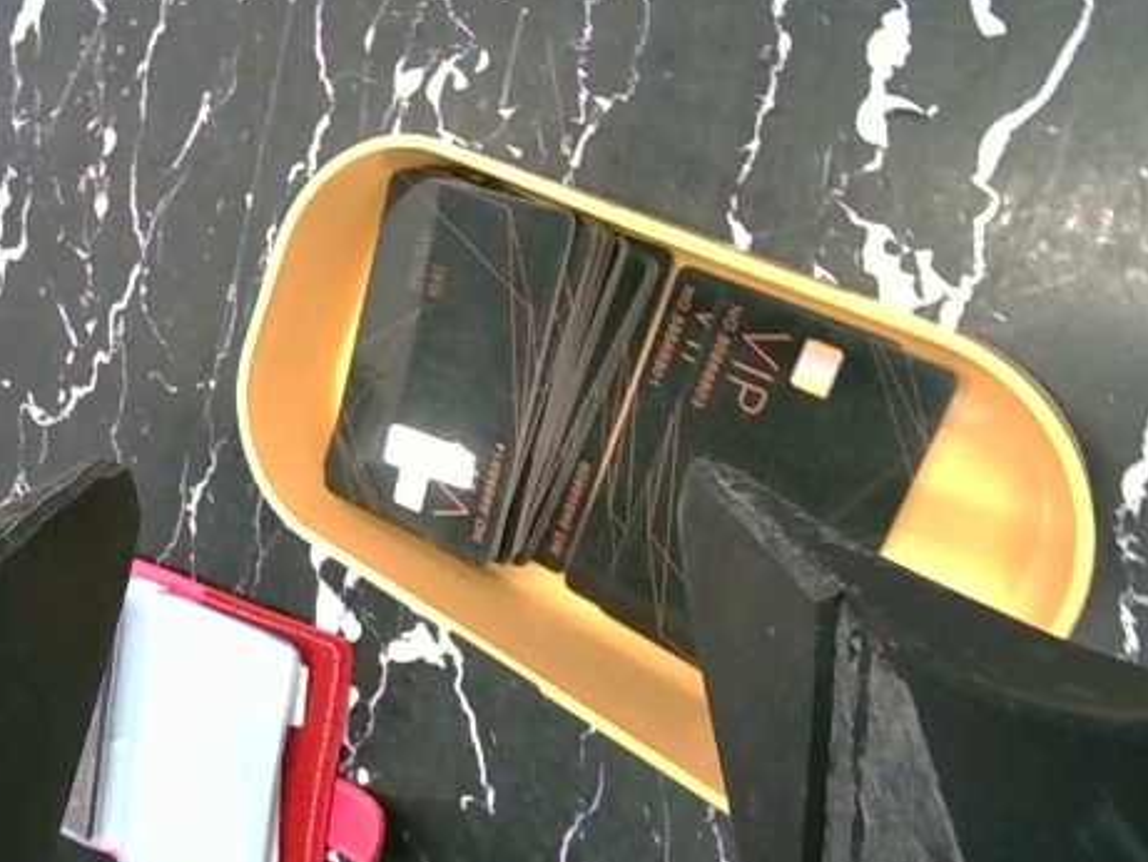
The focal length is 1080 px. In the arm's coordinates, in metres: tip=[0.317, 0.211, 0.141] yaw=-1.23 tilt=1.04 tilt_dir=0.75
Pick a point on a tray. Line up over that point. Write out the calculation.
Tray: pixel (994, 524)
Where the gripper would land: (720, 443)
Gap right in the picture ≈ 0.059 m
Gap up in the picture ≈ -0.016 m
Picture right, in the arm's axes = (cos(yaw), sin(yaw)) = (cos(-1.23), sin(-1.23)) = (0.334, -0.942)
Picture up, in the arm's axes = (-sin(yaw), cos(yaw)) = (0.942, 0.334)
Move = gap right × picture right + gap up × picture up = 0.059 × (0.334, -0.942) + (-0.016) × (0.942, 0.334) = (0.005, -0.061) m
Target = tip + move = (0.317, 0.211) + (0.005, -0.061) = (0.322, 0.150) m
Length of the move = √(0.005² + (-0.061)²) = 0.061 m
Lined up before the move (within 0.02 m)? 0.061 ≥ 0.02, so no
